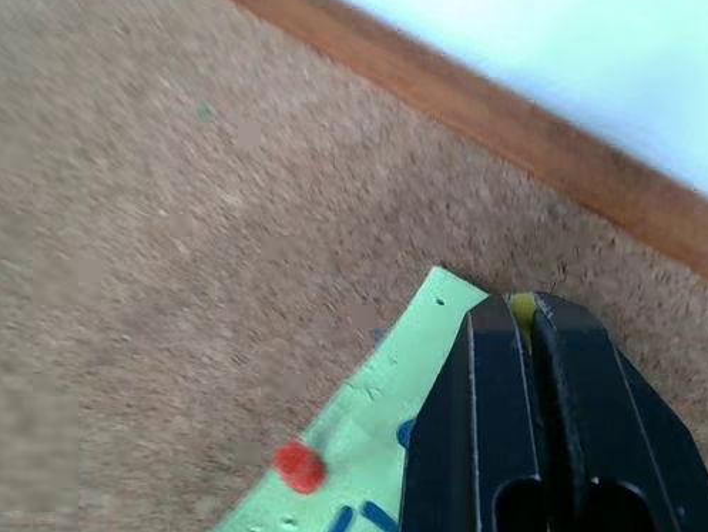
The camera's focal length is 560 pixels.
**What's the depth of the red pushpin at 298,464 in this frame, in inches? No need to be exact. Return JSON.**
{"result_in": 4}

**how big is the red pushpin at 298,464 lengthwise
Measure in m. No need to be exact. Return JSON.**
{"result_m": 0.01}

